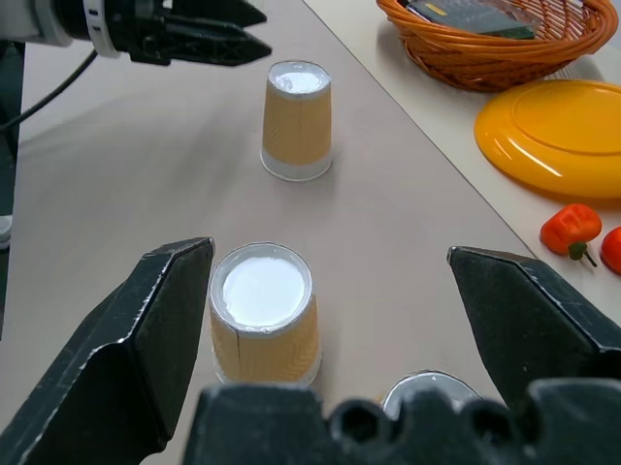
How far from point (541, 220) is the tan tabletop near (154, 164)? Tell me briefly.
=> Straight-line distance, the tan tabletop near (154, 164) to point (541, 220): 35.1 cm.
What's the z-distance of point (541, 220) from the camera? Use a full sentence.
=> From the viewpoint of this photo, point (541, 220) is 33.8 cm away.
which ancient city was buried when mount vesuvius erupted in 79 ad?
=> pompeii was buried by that eruption, along with nearby herculaneum.
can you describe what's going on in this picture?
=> a dark gripper is open over a table, with upside-down cups or similar containers near its jaws. another robot gripper reaches in from the top left. along the right side there's a basket, a shiny plastic-looking dish and some small vegetables.
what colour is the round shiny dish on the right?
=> it's a bright yellow-orange.
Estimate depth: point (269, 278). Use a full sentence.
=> Judging by eye, point (269, 278) is 19.4 cm from the camera.
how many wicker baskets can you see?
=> there's one wicker basket.
